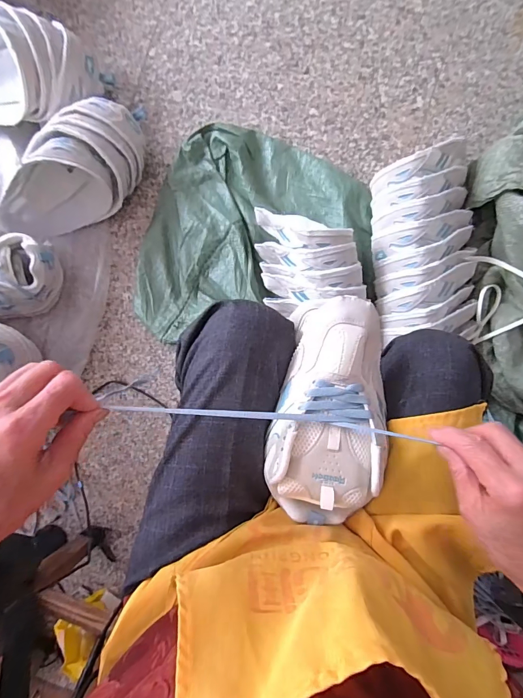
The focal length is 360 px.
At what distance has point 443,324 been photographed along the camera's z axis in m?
0.670

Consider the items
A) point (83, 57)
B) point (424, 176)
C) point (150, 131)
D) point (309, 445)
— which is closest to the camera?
point (309, 445)

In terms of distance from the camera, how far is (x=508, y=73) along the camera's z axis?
832 mm

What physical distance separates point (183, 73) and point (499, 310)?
0.839 metres

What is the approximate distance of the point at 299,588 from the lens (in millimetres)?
253

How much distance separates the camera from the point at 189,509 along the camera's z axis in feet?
1.152

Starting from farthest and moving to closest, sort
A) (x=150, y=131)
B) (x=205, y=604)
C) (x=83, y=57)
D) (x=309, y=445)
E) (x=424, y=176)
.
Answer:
1. (x=150, y=131)
2. (x=83, y=57)
3. (x=424, y=176)
4. (x=309, y=445)
5. (x=205, y=604)

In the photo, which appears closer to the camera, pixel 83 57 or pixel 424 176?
pixel 424 176

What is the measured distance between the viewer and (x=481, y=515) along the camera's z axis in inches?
10.32

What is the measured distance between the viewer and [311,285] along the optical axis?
67.9cm

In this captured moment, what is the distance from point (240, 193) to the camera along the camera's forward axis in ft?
2.765

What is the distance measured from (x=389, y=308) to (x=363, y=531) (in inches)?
18.25

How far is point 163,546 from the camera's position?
13.96 inches

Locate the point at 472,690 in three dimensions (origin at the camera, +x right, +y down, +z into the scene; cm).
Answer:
(13.0, 20.9, 18.6)

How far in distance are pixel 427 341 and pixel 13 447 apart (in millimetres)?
366

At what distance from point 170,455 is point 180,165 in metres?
0.686

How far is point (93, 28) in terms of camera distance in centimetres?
91.5

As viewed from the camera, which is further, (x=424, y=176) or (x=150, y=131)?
(x=150, y=131)

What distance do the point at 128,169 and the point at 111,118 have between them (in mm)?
81

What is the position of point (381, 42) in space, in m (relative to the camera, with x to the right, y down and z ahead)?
(0.267, -0.640, 0.864)

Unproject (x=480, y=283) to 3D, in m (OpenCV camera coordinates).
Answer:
(0.460, -0.125, 0.748)

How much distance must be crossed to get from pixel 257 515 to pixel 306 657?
18.8 centimetres

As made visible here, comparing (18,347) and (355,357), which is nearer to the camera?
(355,357)
